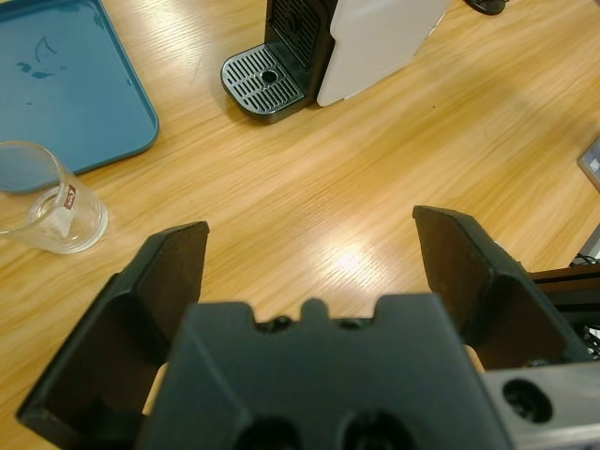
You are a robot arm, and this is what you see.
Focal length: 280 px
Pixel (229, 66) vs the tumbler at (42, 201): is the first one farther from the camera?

Yes.

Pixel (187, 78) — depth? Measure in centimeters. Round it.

33

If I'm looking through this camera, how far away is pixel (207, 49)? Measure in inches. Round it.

14

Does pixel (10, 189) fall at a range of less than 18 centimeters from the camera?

No.

